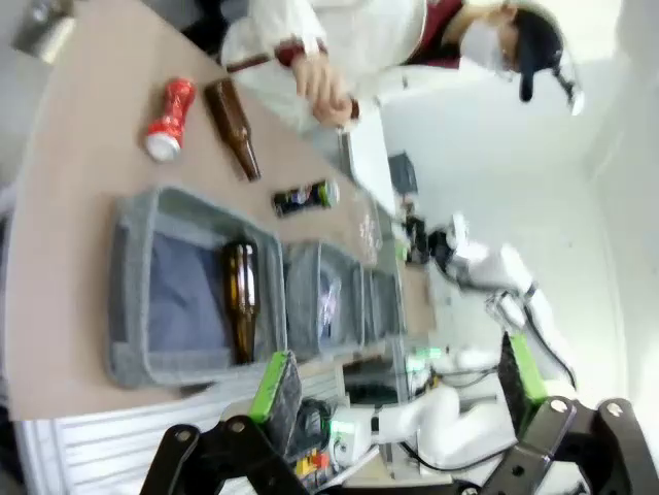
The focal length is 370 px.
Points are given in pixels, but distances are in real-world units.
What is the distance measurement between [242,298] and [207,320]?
0.062m

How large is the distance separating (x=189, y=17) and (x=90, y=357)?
5.979 feet

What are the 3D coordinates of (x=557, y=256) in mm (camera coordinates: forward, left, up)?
(3072, -2151, -30)

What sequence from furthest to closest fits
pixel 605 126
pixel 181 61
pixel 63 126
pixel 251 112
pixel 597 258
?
pixel 597 258 → pixel 605 126 → pixel 251 112 → pixel 181 61 → pixel 63 126

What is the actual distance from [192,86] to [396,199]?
1.956 m

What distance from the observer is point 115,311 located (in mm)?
356

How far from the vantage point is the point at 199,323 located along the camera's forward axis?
503 millimetres

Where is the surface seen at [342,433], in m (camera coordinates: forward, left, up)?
(1.034, -0.039, -0.542)

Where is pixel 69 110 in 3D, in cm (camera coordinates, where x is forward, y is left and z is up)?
(34.8, 31.2, 17.0)

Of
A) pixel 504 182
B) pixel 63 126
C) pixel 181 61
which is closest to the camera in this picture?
pixel 63 126

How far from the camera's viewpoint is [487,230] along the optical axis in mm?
3455

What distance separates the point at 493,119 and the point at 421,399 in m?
2.506

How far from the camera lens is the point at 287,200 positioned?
0.749 m

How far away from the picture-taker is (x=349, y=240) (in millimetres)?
1150

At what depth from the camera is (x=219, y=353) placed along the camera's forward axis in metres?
0.531

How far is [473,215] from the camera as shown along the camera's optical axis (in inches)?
139.60

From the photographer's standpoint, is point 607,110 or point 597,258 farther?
point 597,258

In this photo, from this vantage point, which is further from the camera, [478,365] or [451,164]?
[451,164]

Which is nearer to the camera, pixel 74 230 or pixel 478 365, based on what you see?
pixel 74 230

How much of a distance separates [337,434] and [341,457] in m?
0.083

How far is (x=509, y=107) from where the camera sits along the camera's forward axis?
2.558 meters

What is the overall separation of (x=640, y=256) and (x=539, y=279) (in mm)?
1033

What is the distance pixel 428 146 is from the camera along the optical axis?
3.177m
